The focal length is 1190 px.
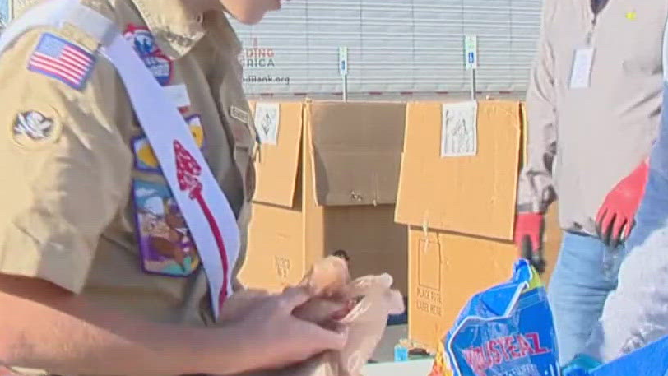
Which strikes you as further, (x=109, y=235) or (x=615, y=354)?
(x=615, y=354)

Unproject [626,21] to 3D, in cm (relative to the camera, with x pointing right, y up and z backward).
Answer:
(80, 46, -322)

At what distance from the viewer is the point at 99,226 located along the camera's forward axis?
4.55ft

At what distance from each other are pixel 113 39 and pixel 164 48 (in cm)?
10

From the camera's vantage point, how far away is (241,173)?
5.67 feet

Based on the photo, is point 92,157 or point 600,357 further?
point 600,357

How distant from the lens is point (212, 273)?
1.57m

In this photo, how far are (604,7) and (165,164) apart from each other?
213cm

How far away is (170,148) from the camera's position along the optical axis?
148cm

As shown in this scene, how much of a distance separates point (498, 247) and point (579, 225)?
2.00m

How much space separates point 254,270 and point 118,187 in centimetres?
613

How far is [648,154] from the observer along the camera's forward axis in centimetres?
312

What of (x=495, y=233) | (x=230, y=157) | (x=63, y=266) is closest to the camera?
(x=63, y=266)

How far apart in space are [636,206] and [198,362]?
65.9 inches

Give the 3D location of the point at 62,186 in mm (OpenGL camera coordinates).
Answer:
(-293, 1, -1356)

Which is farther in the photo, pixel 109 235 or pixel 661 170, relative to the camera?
pixel 661 170

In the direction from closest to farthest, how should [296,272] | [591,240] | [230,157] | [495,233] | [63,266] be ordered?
[63,266] < [230,157] < [591,240] < [495,233] < [296,272]

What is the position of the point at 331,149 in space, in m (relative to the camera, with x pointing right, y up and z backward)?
(-0.01, 0.21, -6.56)

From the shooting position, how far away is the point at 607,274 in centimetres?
320

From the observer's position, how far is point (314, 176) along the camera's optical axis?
6.55 m

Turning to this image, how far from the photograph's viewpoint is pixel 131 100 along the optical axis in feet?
4.79

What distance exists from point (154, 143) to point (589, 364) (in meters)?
0.73

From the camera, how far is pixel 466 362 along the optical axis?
1.61 meters
